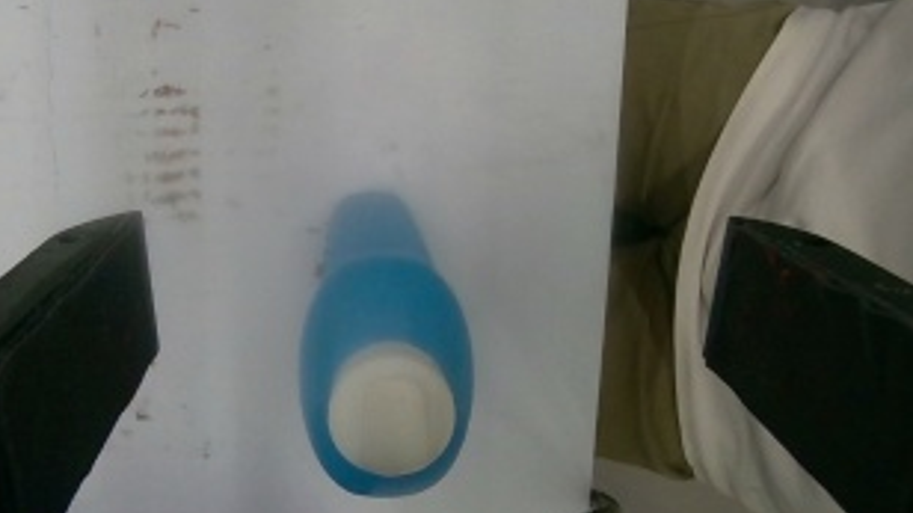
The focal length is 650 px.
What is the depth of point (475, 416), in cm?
35.9
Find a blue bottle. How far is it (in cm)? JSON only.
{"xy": [383, 351], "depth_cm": 16.0}
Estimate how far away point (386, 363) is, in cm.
15.8
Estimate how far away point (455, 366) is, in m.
0.172
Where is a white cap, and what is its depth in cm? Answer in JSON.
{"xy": [392, 404], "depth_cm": 15.6}
